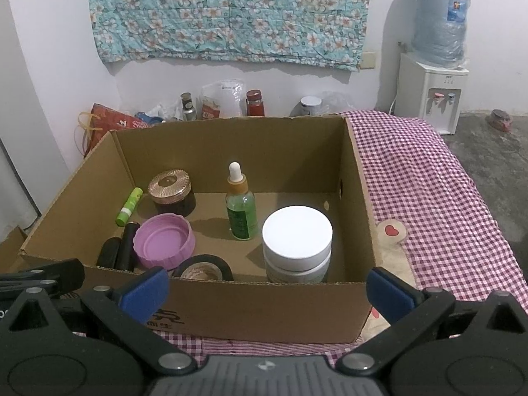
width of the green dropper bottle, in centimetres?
approx. 3.0 cm
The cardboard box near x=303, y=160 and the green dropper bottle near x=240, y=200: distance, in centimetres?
approx. 10.2 cm
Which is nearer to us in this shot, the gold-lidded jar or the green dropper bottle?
the green dropper bottle
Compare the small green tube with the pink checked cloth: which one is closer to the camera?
the pink checked cloth
